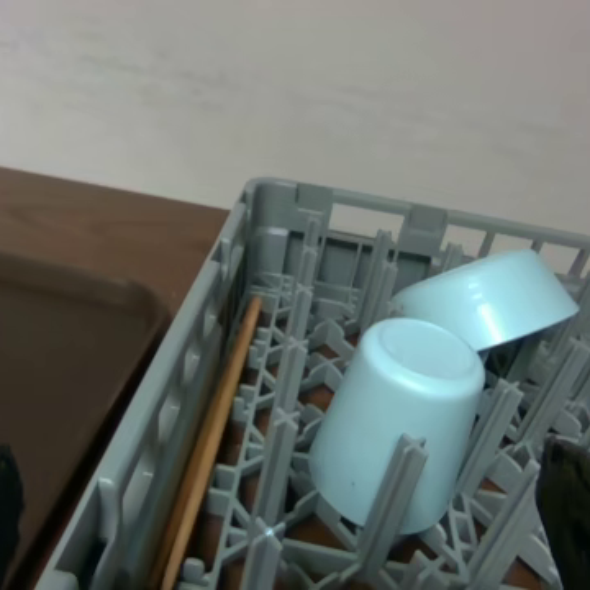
<question>How far off is the white bowl near <495, 300> from whoever took this picture?
[a] 29.9 cm
[b] 7.4 cm
[c] 14.9 cm
[d] 60.1 cm</question>
<answer>[a] 29.9 cm</answer>
<question>From the wrist camera, does the thin wooden chopstick show up left or right of the gripper?
[a] left
[b] right</question>
<answer>[a] left</answer>
<question>what sideways move puts the gripper in line with the white bowl near <495, 300>?
[a] left by 12.7 cm
[b] right by 12.7 cm</question>
<answer>[b] right by 12.7 cm</answer>
<question>Going 22 cm along the direction the fingers point: short of the thin wooden chopstick still?
[a] Yes
[b] No</question>
<answer>[b] No</answer>
